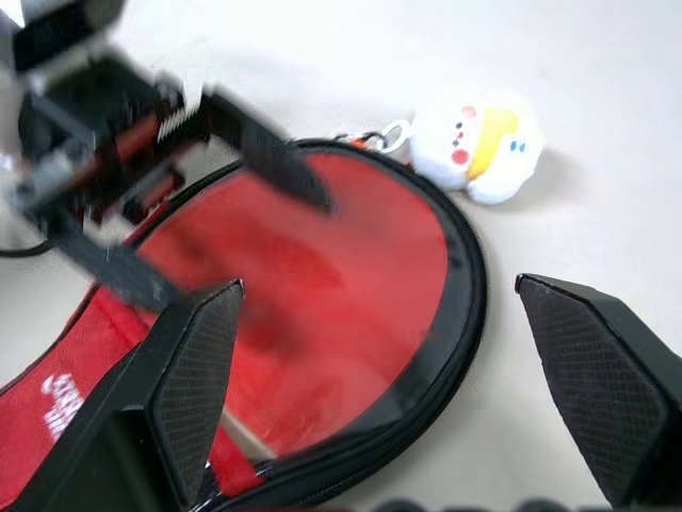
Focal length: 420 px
1. Along the viewing direction, how far away is the spot at (90, 289), in inches? A rough figure will do. Write numbers in words.
nine inches
2. Along the viewing direction, how far away is the spot at (109, 265), in inches? A rough figure will do. Write numbers in words.
six inches
3. Along the viewing direction, how far away is the spot at (447, 370), in inches? A rough figure will do. Write numbers in words.
seven inches
4. Along the viewing direction, how far away is the spot at (232, 467), in inches? A rough figure will do. Write numbers in words.
six inches
5. Along the viewing direction, how far away is the spot at (454, 357), in inches? A rough figure will do. Write numbers in words.
seven inches
6. Along the viewing direction, how far away is the spot at (578, 377), in inches? A rough figure will do. Write numbers in words.
three inches
7. From where this photo was taken, how far away is the spot at (77, 335), in inches? A rough figure will do. Write numbers in words.
eight inches
8. Using depth, how far is the spot at (90, 289) from the spot at (454, 357), in inches? A rough figure will do. Write numbers in words.
seven inches
